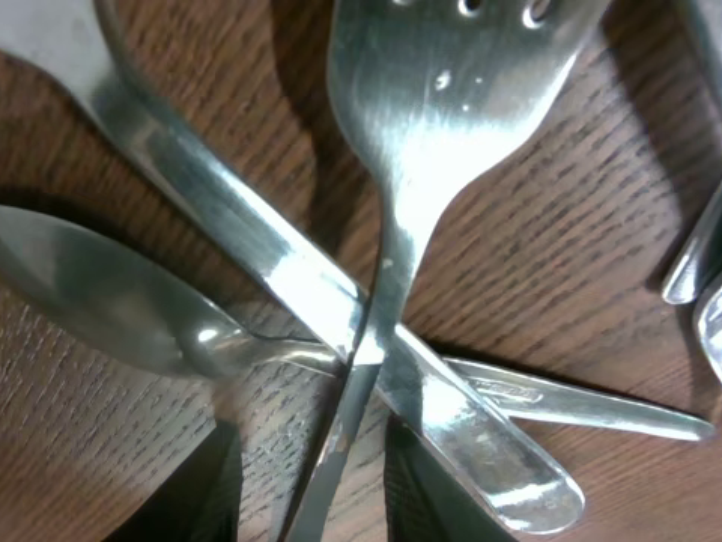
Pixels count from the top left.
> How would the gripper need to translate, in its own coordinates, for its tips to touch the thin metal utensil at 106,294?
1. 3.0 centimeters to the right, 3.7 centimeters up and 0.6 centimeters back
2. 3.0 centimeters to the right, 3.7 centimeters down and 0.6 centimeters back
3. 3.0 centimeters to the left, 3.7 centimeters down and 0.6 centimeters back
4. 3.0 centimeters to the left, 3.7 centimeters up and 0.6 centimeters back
4
